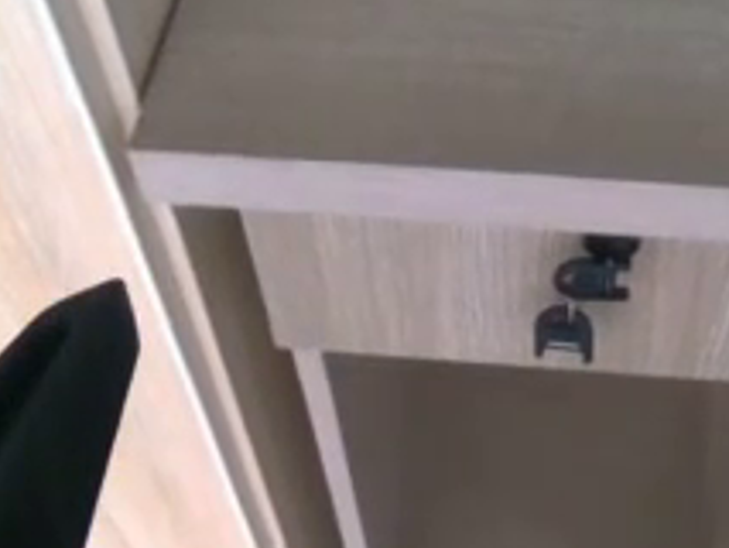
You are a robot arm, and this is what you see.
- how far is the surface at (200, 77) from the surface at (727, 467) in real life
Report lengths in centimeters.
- They're about 59.5 cm apart.
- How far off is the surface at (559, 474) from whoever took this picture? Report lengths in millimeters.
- Estimated at 981 mm.
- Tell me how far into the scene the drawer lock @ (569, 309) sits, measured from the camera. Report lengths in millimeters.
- The camera is 448 mm from the drawer lock @ (569, 309).
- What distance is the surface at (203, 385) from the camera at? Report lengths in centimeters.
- Approximately 57.2 cm.
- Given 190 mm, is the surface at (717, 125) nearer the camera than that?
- No
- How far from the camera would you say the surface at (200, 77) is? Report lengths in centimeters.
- It's 43.8 cm away.
